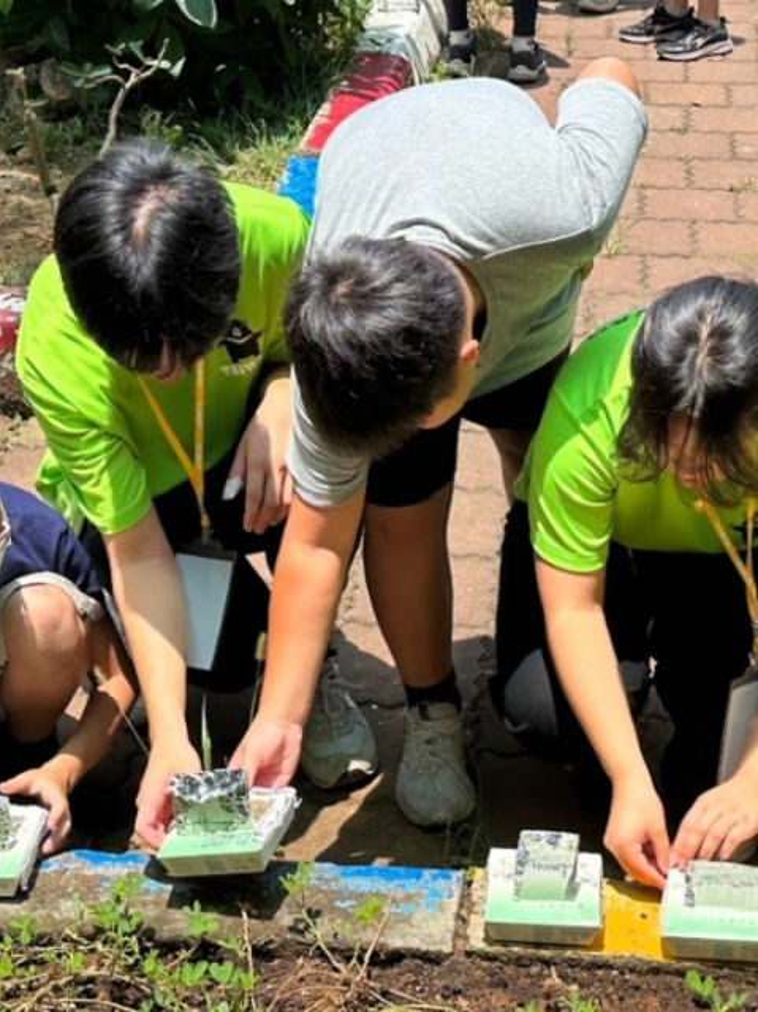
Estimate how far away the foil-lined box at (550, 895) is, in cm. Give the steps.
Endpoints: (485, 889), (602, 889)
True size ≈ 14.7 cm
Size in the image = 602 - 485 = 117 px
Focal length ≈ 1610 px
Depth = focal length × true size / size in the image = 1610 × 14.7 / 117 = 202.3 cm
